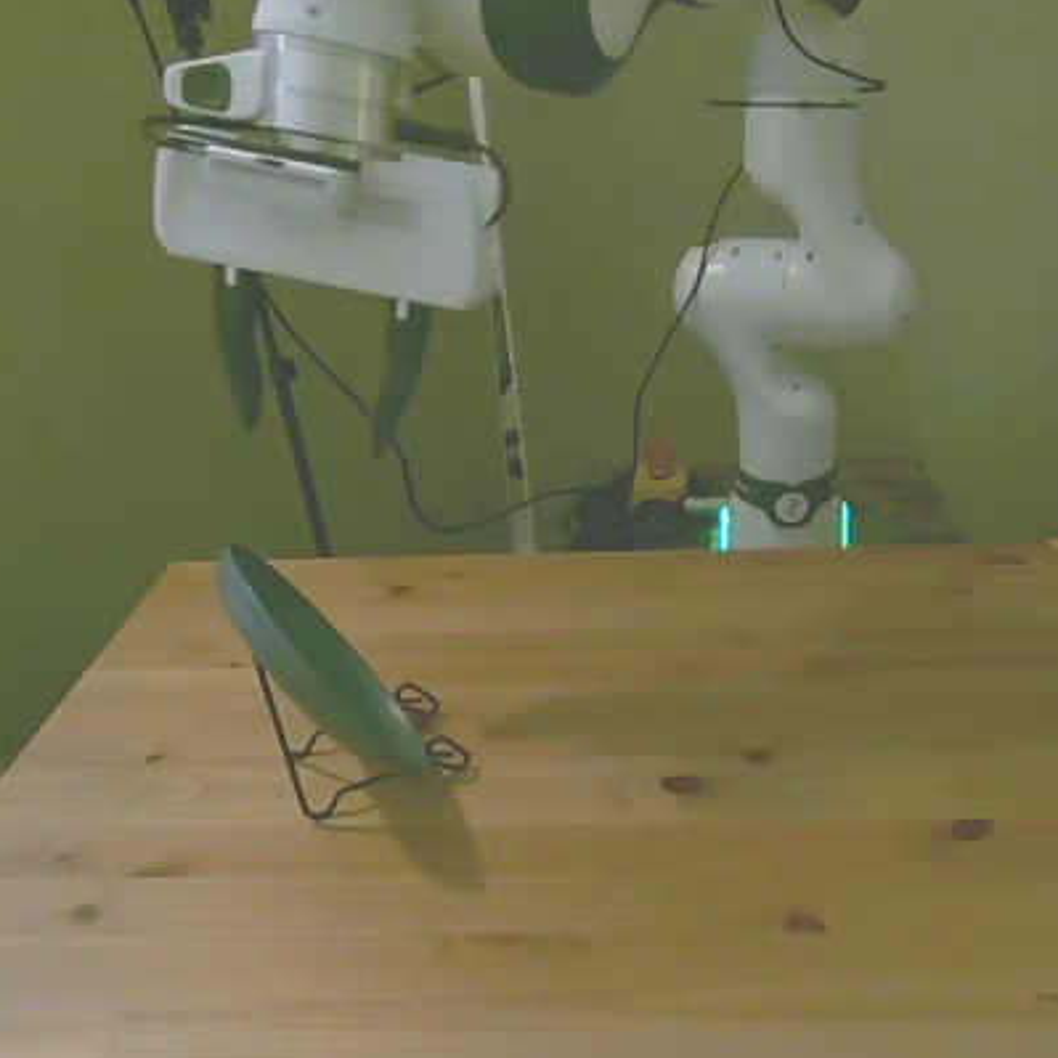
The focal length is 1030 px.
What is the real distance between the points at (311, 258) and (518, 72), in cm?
16.0
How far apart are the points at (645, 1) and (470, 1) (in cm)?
10.4
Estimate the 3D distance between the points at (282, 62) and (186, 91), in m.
0.07
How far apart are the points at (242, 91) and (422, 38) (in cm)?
11.4
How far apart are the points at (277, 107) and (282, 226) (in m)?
0.07
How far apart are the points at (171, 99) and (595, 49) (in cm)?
23.6
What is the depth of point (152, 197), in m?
0.60
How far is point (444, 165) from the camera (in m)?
0.57
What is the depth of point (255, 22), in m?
0.55
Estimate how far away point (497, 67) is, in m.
0.60
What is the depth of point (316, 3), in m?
0.53
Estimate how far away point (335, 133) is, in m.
0.56
